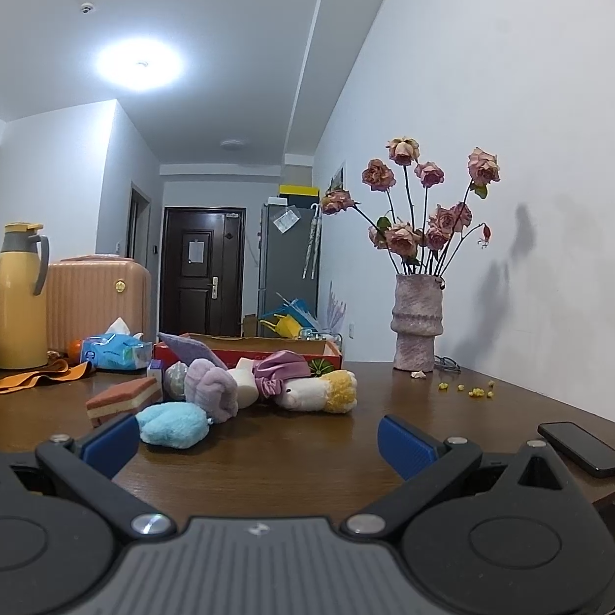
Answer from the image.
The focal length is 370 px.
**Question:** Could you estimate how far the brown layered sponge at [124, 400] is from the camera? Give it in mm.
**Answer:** Maybe 403 mm.

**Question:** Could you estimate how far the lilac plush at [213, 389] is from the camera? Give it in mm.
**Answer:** Maybe 409 mm.

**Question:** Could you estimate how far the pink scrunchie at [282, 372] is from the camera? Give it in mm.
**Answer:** Maybe 530 mm.

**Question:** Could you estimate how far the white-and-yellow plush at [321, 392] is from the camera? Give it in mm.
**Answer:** Maybe 507 mm.

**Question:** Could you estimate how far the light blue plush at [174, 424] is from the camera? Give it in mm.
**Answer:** Maybe 367 mm.

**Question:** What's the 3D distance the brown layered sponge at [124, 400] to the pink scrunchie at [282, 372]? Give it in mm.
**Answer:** That's roughly 229 mm.

